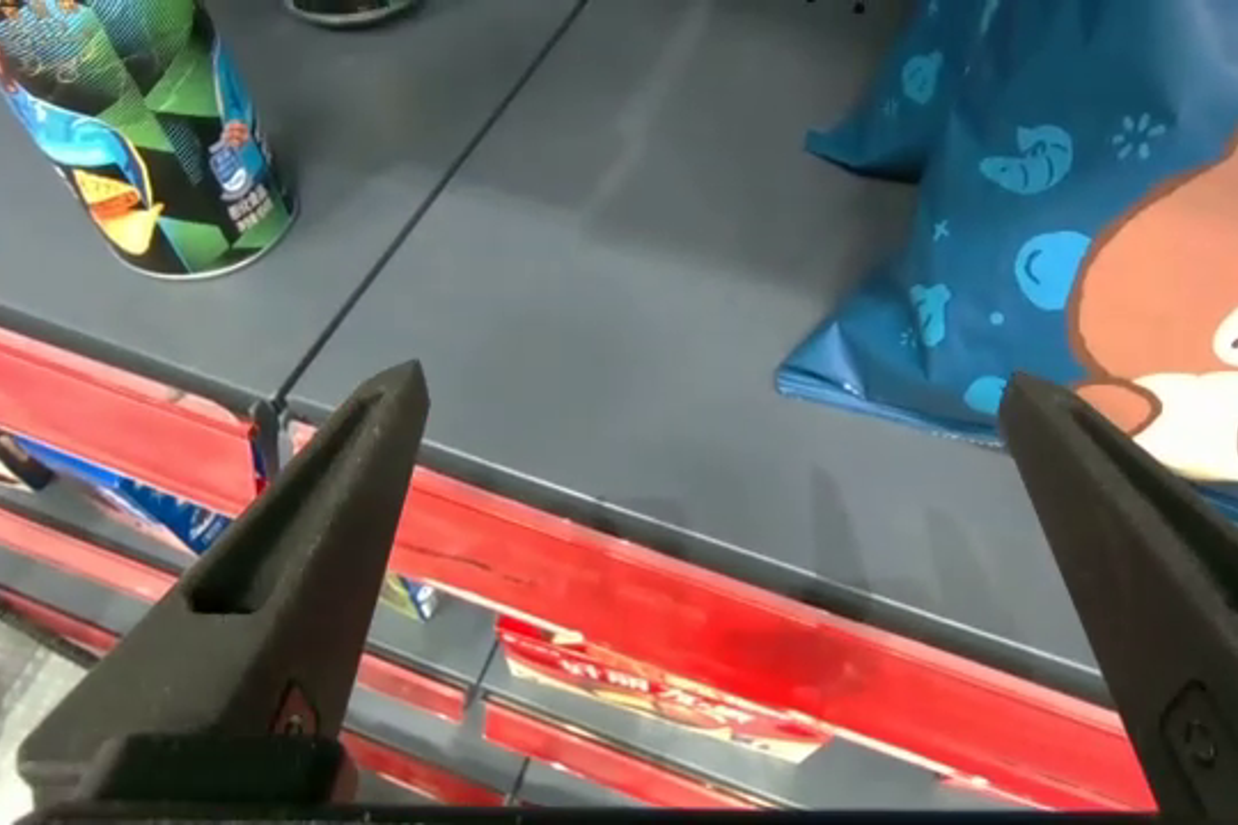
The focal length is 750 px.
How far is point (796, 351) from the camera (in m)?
0.258
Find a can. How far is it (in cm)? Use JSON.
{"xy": [111, 69], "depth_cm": 20.5}
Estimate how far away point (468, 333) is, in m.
0.264
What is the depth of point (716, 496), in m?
0.233
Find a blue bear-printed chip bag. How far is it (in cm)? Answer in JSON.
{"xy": [1145, 260], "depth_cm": 17.9}
